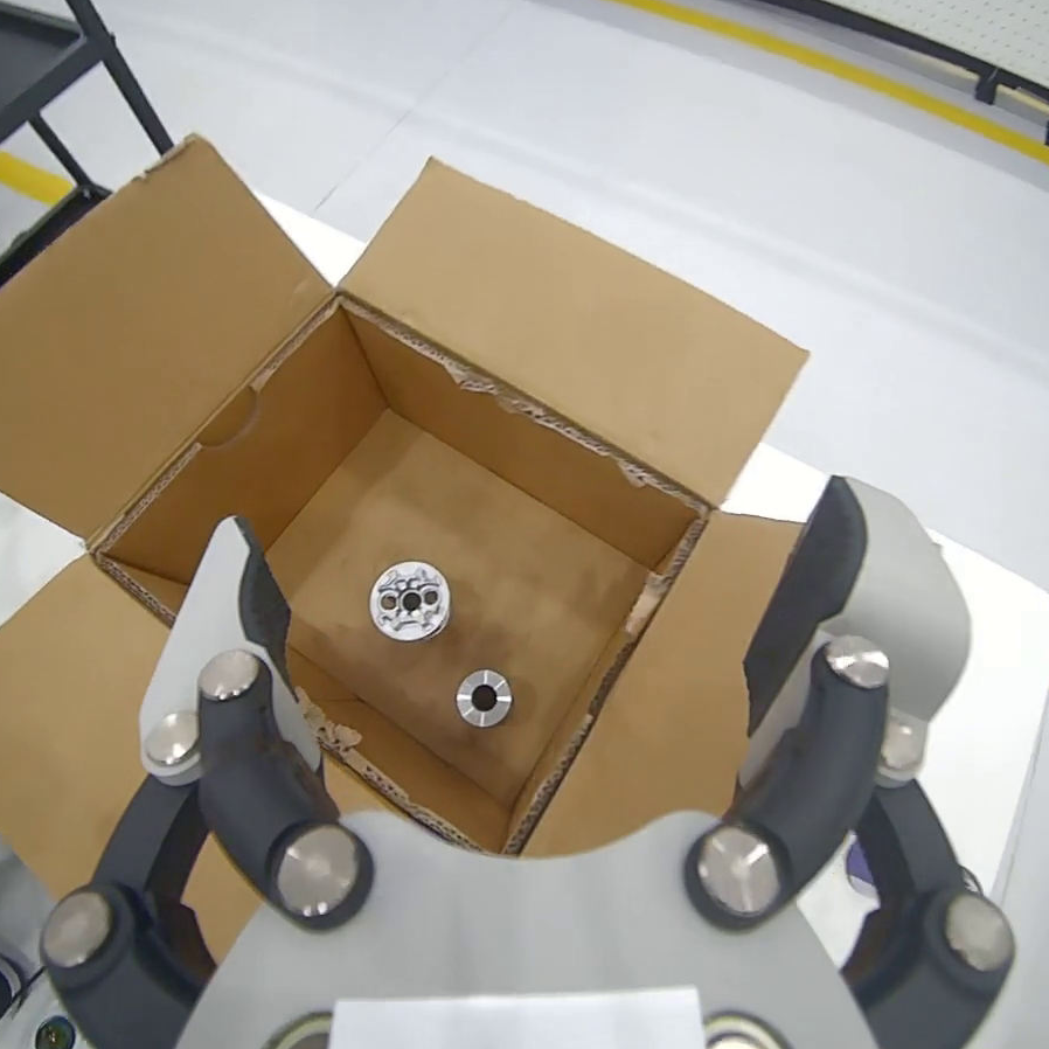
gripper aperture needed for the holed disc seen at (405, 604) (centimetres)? 5.8 centimetres
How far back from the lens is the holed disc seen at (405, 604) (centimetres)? 41.5 centimetres
